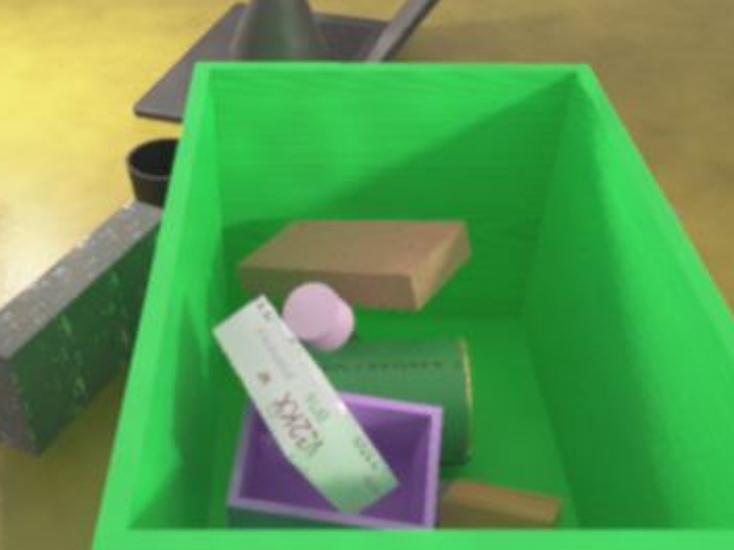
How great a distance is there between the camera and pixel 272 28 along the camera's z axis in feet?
2.098

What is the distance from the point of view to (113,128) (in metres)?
0.946

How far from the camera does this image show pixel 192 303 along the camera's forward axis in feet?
1.536

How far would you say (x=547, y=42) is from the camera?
1.173m

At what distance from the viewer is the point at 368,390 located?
0.484 metres

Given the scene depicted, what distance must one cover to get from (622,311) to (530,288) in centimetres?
19.3

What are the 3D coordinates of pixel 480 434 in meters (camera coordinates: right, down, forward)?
(0.081, 0.114, 0.615)

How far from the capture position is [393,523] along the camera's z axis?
39.2 centimetres

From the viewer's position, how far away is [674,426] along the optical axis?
422 millimetres

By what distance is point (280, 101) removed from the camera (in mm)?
583

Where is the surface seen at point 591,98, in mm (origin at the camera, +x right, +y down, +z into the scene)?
(139, -109, 554)

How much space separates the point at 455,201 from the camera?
641 mm

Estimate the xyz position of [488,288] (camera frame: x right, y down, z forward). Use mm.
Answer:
(97, 11, 694)
